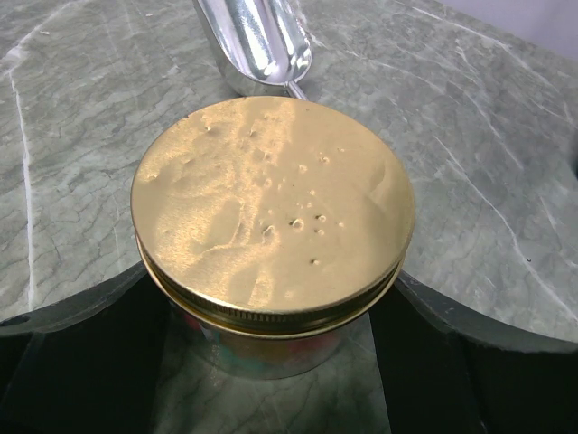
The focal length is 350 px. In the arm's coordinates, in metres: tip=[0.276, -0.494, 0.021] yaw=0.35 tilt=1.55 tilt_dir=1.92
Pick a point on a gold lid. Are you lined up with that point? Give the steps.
Gold lid: pixel (272, 205)
Where the gripper would land if lowered straight down: (273, 261)
Error right in the picture ≈ -0.005 m
Error up in the picture ≈ -0.015 m (measured in the arm's xy plane; from this camera angle, the point appears above the landing spot)
Picture right, in the arm's axes = (cos(yaw), sin(yaw)) = (cos(0.35), sin(0.35)) = (0.939, 0.343)
Picture up, in the arm's axes = (-sin(yaw), cos(yaw)) = (-0.343, 0.939)
Move = error right × picture right + error up × picture up = -0.005 × (0.939, 0.343) + (-0.015) × (-0.343, 0.939) = (0.000, -0.016) m
Target = tip + move = (0.276, -0.494) + (0.000, -0.016) = (0.276, -0.510) m
Length of the move = √(0.000² + (-0.016)²) = 0.016 m
Lined up (within 0.02 m)? 0.016 < 0.02, so yes
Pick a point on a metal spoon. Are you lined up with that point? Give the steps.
Metal spoon: pixel (259, 42)
Where the gripper would land if lowered straight down: (273, 261)
Error right in the picture ≈ -0.016 m
Error up in the picture ≈ 0.152 m
Picture right, in the arm's axes = (cos(yaw), sin(yaw)) = (cos(0.35), sin(0.35)) = (0.939, 0.343)
Picture up, in the arm's axes = (-sin(yaw), cos(yaw)) = (-0.343, 0.939)
Move = error right × picture right + error up × picture up = -0.016 × (0.939, 0.343) + 0.152 × (-0.343, 0.939) = (-0.067, 0.137) m
Target = tip + move = (0.276, -0.494) + (-0.067, 0.137) = (0.209, -0.357) m
Length of the move = √((-0.067)² + 0.137²) = 0.153 m
Lined up (within 0.02 m)? 0.153 ≥ 0.02, so no
